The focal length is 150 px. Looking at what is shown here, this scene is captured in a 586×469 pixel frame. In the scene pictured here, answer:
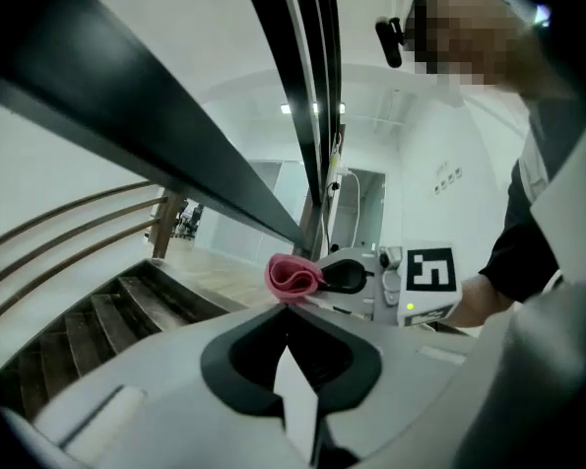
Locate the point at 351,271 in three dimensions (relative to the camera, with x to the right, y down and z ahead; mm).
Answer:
(80, 51, 196)

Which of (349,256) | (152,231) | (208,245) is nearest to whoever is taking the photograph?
(349,256)

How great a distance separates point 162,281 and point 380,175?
3274 mm

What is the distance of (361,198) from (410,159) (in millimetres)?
1192

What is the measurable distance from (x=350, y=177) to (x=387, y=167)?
2.373 feet

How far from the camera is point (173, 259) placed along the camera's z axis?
1.167 m

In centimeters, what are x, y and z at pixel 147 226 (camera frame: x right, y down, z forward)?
(-115.8, -6.6, 88.3)

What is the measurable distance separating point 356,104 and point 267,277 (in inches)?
133.99

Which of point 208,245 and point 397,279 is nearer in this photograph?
point 397,279

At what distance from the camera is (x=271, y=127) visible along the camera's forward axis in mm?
3085

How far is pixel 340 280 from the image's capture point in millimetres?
201

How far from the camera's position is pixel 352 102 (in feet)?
7.016

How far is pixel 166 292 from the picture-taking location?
0.751m

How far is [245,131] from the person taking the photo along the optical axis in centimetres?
304.6

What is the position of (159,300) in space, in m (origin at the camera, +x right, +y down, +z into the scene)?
(-0.813, 0.405, 0.668)

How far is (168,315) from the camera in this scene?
58.5cm

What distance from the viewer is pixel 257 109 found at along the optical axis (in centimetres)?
278.3

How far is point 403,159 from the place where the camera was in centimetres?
213.7

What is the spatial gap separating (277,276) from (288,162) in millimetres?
3097

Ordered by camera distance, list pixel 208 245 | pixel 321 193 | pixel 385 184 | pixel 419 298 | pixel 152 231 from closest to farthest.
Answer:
pixel 419 298
pixel 321 193
pixel 152 231
pixel 385 184
pixel 208 245

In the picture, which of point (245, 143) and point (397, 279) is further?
point (245, 143)

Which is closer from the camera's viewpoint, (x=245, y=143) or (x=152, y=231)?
(x=152, y=231)

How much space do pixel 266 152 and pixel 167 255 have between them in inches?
109.94
